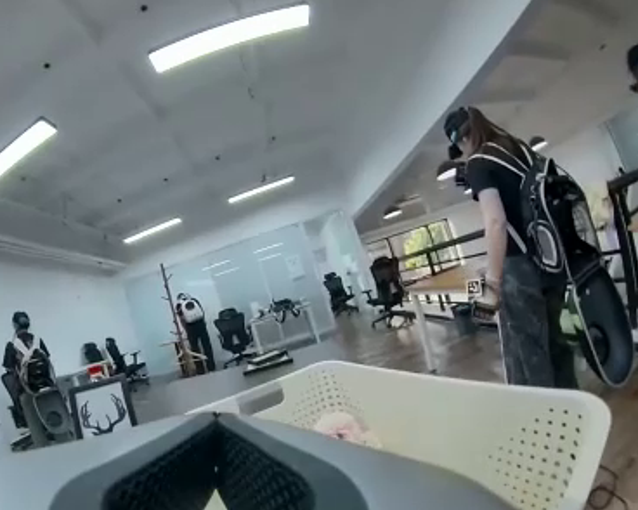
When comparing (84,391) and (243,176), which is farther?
(243,176)

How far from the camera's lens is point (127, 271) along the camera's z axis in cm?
465.2

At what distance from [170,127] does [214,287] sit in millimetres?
3010

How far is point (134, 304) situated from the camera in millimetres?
4480

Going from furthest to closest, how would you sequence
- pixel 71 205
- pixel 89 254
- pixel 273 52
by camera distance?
pixel 89 254, pixel 71 205, pixel 273 52

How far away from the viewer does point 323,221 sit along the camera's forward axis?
220.80 inches

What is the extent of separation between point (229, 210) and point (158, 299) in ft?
7.904

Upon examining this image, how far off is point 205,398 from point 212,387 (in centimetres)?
11.2

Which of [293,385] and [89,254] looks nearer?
[293,385]

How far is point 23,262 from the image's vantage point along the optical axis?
2.337 meters

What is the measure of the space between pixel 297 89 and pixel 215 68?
1189mm

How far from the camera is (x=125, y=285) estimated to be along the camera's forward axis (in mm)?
4608

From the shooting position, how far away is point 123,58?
6.074ft

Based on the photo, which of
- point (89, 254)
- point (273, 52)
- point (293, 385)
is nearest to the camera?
point (293, 385)

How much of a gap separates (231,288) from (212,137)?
9.074 ft

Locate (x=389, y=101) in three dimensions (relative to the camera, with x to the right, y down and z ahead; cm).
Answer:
(94.4, -185.8, 320.3)

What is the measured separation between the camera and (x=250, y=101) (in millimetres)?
3310

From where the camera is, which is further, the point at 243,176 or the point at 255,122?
the point at 243,176

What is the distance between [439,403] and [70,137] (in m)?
4.018

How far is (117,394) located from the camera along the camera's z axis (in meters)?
0.427

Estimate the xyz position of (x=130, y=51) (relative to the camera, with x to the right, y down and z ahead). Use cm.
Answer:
(-162.5, -213.6, 183.6)

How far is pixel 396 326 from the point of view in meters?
4.137

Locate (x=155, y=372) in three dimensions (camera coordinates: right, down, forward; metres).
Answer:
(-3.150, 2.362, 4.178)
